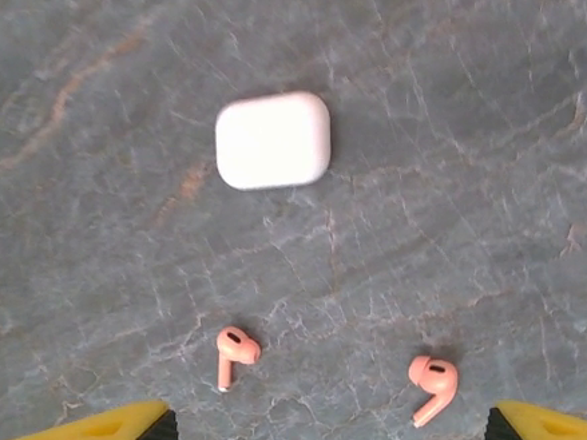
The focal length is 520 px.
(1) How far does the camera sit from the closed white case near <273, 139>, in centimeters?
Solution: 25.1
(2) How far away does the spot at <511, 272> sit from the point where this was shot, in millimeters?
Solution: 221
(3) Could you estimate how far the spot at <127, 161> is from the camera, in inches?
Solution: 12.3
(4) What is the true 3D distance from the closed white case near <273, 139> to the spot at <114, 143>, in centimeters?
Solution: 11.7
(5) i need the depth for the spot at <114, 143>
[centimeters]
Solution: 31.7
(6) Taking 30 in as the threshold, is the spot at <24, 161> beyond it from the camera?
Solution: no
